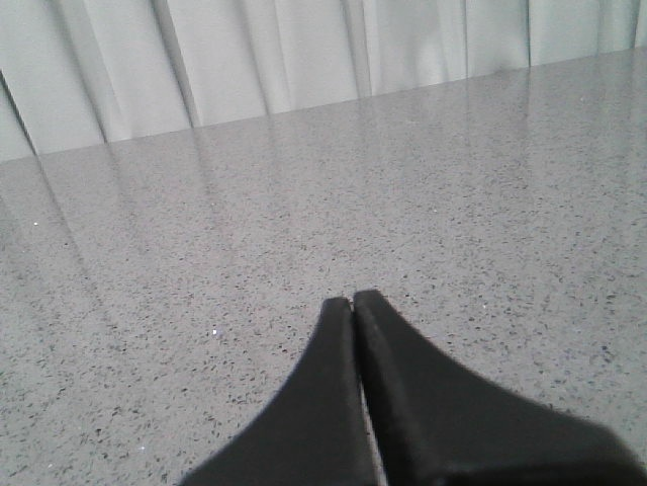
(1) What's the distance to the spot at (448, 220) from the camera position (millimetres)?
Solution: 354mm.
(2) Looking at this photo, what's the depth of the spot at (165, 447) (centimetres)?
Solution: 21.4cm.
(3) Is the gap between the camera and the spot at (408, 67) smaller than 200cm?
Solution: Yes.
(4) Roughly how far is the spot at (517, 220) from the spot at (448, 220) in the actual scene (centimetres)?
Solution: 4.5cm.
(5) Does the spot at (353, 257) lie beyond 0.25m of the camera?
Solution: Yes.
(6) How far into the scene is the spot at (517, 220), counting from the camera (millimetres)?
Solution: 338mm.
